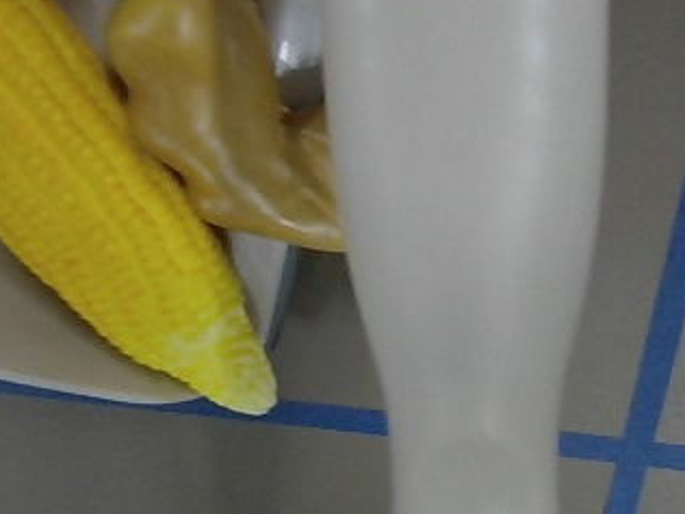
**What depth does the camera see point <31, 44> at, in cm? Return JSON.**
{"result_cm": 24.2}

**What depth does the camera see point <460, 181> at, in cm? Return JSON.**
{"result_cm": 11.6}

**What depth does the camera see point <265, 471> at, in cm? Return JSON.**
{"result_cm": 34.5}

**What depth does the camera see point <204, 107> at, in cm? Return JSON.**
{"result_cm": 24.1}

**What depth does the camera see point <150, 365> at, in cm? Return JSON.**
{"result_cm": 27.5}

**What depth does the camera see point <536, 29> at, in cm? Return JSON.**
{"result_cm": 11.6}

